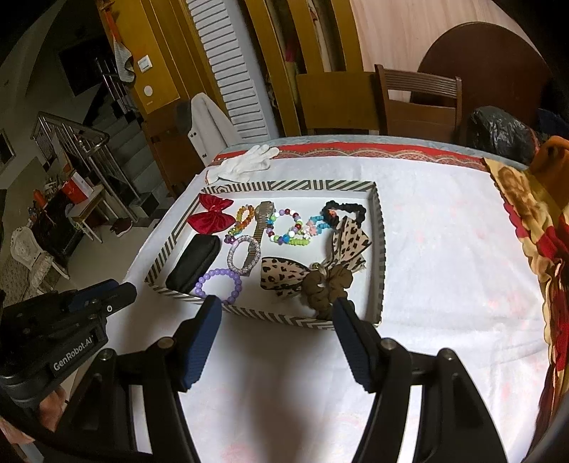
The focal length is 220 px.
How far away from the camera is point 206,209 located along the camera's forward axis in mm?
422

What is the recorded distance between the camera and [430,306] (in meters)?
0.20

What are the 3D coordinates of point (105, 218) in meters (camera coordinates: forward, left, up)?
(2.346, 2.360, 0.342)

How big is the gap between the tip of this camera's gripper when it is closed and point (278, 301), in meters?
0.14

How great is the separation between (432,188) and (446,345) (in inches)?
11.08

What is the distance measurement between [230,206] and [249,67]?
0.85 meters

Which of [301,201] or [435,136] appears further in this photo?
[435,136]

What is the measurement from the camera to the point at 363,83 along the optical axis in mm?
650

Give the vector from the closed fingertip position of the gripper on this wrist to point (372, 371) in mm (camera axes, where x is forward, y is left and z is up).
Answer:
(-64, -35, -11)

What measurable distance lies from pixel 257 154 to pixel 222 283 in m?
0.36

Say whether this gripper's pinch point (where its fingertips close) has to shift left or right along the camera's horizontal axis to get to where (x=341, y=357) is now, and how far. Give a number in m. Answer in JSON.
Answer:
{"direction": "right", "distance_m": 0.070}

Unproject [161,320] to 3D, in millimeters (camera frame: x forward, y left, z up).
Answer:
(283, 170, -116)

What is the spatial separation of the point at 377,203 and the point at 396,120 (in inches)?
25.57

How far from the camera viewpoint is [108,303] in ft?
0.40

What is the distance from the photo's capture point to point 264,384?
7.93 inches

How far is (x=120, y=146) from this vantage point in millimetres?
2146

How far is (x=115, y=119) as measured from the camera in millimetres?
2355

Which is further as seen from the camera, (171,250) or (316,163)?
(316,163)

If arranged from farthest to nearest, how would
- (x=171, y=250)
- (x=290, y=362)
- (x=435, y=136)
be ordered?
1. (x=435, y=136)
2. (x=171, y=250)
3. (x=290, y=362)

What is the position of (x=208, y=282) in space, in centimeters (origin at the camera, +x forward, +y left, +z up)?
(30.7, 9.7, -5.7)

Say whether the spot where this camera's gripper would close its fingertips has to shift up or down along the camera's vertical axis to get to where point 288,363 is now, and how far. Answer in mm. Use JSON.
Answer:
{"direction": "down", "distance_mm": 94}

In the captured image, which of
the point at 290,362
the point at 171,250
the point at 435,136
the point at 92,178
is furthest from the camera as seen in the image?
the point at 92,178

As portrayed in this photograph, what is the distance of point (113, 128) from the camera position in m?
2.22

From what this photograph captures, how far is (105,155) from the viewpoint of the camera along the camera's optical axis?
1535 millimetres

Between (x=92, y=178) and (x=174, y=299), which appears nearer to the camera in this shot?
(x=174, y=299)

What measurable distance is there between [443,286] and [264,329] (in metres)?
0.23

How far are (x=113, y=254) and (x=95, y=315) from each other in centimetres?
228.9
